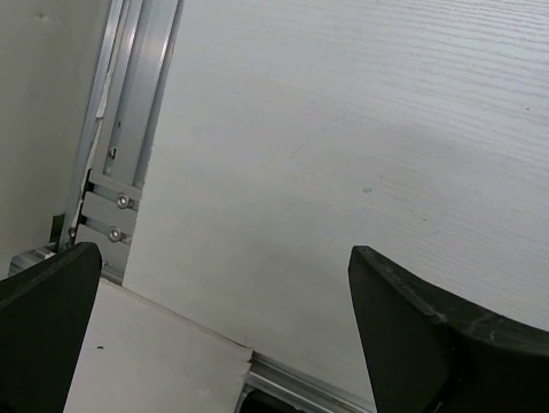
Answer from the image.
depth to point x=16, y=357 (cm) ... 9.2
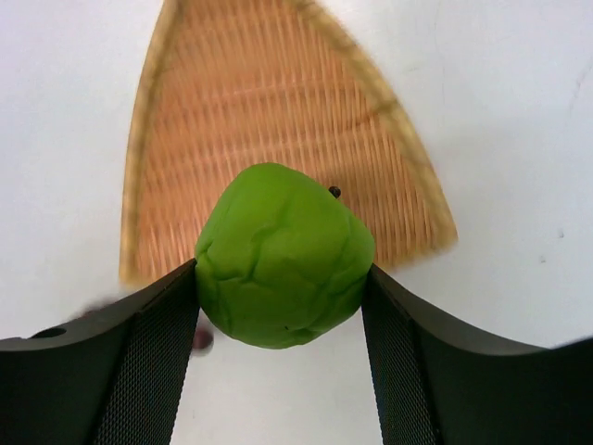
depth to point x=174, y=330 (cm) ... 11.6
